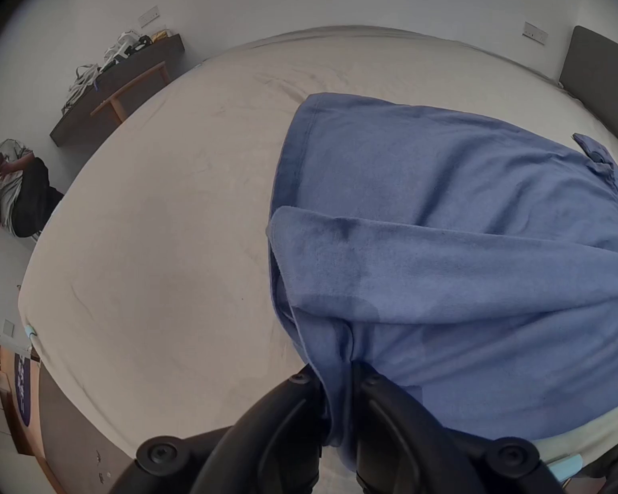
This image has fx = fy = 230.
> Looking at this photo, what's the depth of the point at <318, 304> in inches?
4
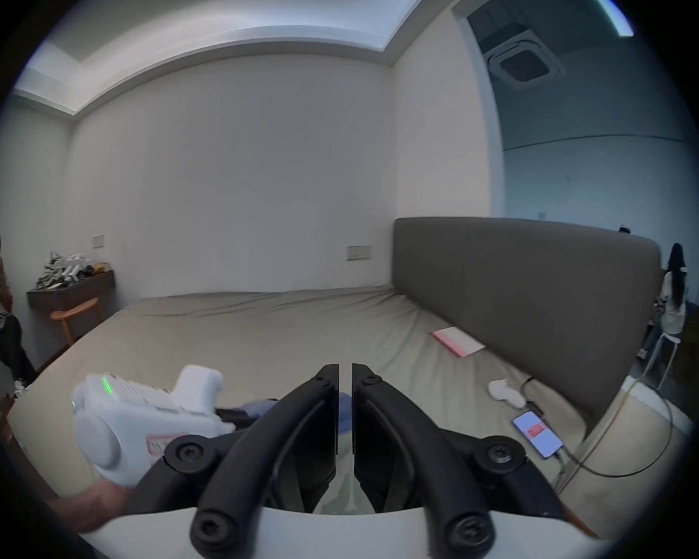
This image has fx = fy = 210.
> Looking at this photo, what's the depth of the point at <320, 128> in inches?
48
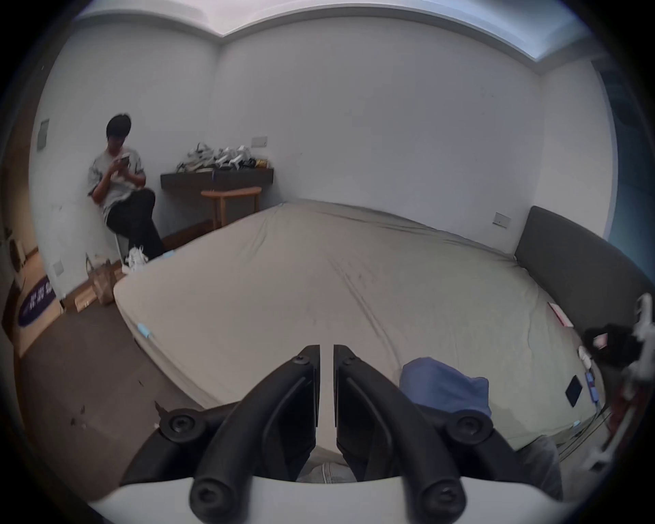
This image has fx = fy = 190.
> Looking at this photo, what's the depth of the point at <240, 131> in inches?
57
